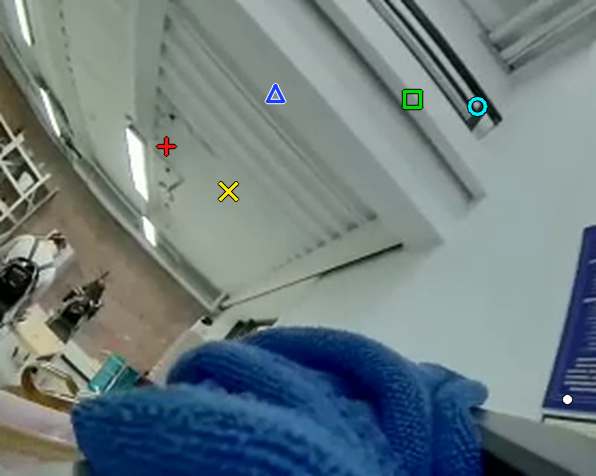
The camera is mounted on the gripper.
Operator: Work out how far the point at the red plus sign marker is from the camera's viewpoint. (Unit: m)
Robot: 3.20 metres
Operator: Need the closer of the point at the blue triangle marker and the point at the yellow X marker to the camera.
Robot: the point at the blue triangle marker
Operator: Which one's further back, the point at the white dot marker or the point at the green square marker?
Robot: the point at the green square marker
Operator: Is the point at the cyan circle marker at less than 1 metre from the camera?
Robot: nope
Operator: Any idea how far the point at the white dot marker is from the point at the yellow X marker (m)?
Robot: 2.88 metres
